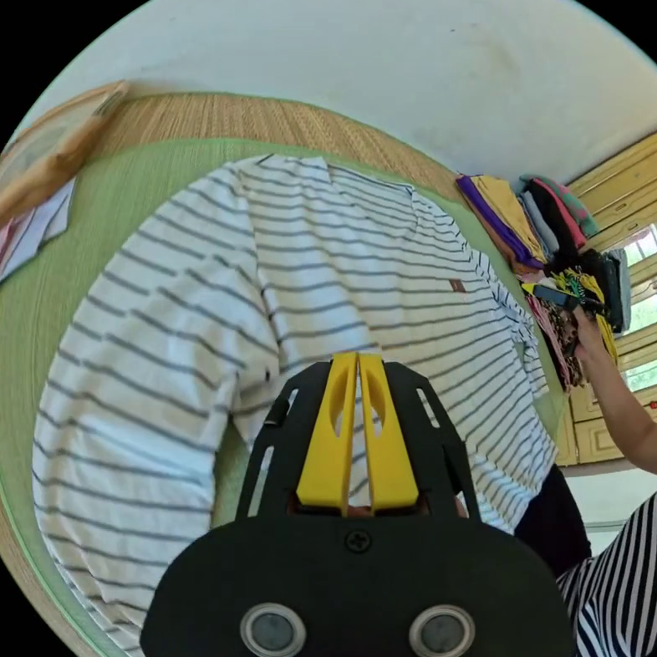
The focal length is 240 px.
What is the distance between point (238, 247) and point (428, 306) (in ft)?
0.830

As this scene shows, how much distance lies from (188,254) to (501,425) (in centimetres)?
47.7

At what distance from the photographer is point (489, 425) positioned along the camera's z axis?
0.925 feet

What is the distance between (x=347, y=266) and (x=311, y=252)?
0.046 m

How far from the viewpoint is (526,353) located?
0.432m

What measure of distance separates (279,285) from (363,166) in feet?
1.178

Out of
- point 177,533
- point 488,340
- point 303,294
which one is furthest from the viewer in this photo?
point 488,340

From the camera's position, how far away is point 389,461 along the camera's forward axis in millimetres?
63

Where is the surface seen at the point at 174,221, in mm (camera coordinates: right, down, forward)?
(-160, -114, 207)

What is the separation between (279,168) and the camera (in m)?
0.303

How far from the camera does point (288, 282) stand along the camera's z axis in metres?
0.230

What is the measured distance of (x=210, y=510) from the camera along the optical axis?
0.126m

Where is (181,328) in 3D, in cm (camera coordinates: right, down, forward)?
(-11.4, -0.4, 16.6)

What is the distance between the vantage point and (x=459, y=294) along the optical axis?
1.225 ft

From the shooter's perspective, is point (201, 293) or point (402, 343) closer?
point (201, 293)

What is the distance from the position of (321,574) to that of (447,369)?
30.1 cm

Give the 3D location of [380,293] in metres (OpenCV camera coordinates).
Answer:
(0.063, -0.043, 0.283)

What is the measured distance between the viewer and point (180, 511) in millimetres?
116

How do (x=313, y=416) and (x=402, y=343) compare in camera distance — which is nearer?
(x=313, y=416)

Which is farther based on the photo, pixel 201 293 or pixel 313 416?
pixel 201 293

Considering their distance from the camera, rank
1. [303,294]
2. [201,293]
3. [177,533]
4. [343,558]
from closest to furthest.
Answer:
[343,558] < [177,533] < [201,293] < [303,294]

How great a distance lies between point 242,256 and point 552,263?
4.476ft

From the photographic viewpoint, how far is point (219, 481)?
0.139m
